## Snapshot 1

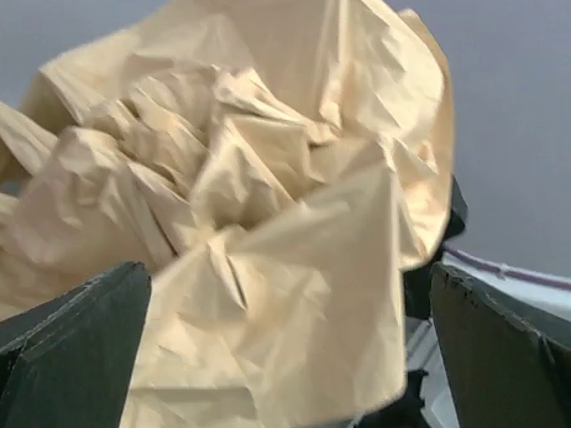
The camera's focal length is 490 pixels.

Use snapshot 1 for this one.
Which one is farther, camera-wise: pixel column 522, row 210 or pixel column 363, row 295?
It would be pixel column 522, row 210.
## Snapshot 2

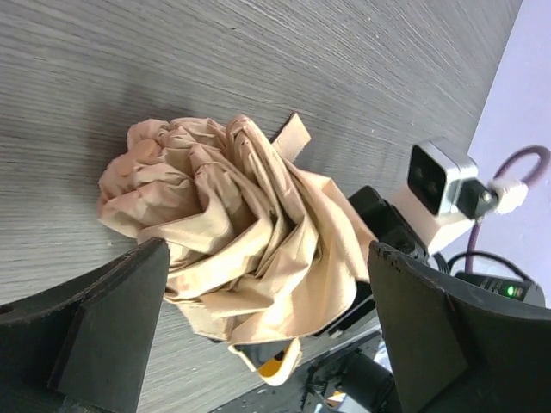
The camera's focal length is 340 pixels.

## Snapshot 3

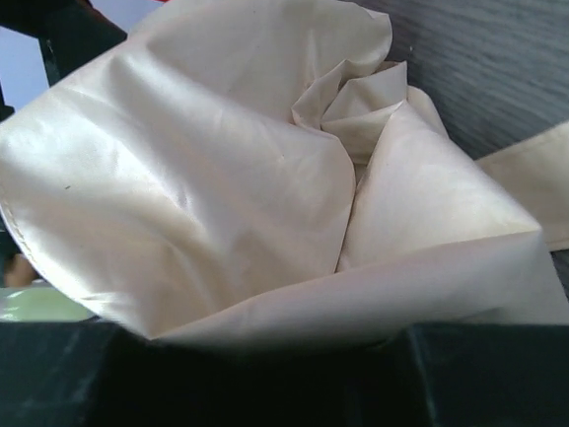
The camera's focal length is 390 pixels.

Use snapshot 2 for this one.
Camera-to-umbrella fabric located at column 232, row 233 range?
About 15.6 centimeters from the camera.
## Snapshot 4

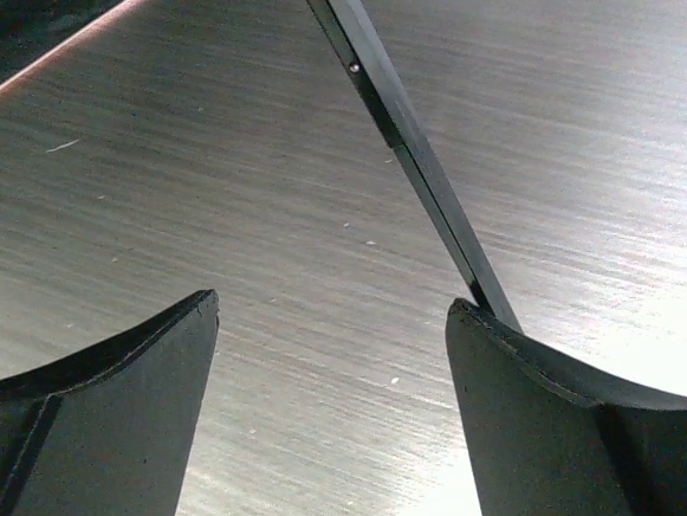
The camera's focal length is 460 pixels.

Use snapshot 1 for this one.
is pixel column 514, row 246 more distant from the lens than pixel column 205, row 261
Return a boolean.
true
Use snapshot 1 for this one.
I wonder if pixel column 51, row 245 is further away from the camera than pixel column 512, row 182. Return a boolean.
false
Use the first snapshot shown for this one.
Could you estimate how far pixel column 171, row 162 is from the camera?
Roughly 28.1 centimeters.
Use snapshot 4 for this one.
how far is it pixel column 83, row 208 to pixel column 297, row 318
I'd say 18.3 centimeters.
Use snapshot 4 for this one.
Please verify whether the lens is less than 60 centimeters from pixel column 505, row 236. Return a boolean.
true
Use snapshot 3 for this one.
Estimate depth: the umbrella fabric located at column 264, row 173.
Close to 10.4 centimeters.
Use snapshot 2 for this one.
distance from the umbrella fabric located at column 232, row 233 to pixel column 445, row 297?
Roughly 9.6 centimeters in a straight line.
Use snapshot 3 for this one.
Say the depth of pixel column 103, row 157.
About 8.8 centimeters.
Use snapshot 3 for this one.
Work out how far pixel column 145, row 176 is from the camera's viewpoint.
8.8 centimeters from the camera.
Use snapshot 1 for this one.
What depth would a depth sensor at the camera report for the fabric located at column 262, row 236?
I'd estimate 27.1 centimeters.
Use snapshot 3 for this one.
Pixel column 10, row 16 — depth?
Depth: 18.3 centimeters.
